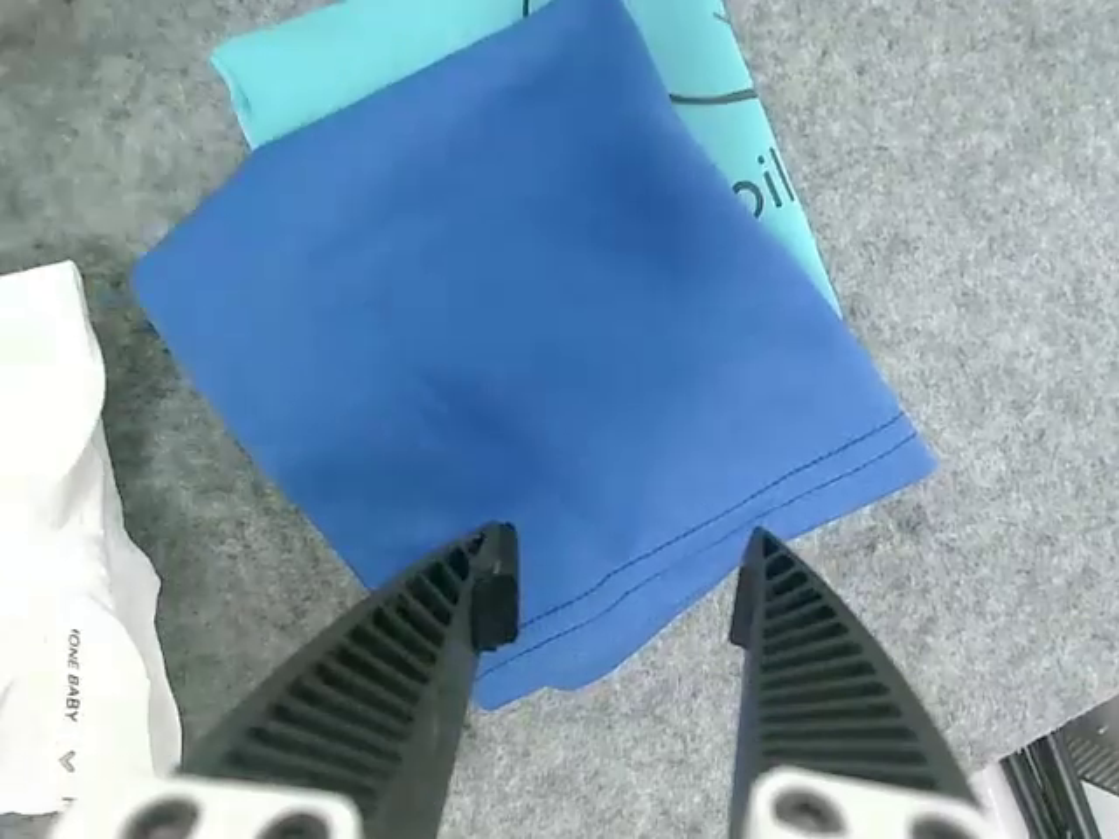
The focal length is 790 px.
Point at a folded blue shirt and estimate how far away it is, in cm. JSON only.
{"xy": [527, 334], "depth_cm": 20.7}
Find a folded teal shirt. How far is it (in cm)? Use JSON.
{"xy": [778, 175], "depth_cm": 25.3}
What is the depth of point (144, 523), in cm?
22.6
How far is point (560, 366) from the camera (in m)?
0.21
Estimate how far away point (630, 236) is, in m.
0.21
